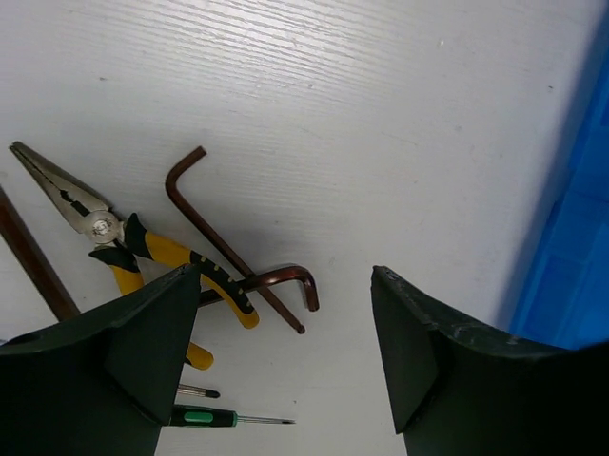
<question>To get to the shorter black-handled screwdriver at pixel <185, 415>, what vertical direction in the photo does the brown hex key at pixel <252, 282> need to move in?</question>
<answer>Down</answer>
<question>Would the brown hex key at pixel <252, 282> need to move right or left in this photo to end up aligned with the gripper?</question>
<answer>Right</answer>
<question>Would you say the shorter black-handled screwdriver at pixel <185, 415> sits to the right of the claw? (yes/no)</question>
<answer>No</answer>
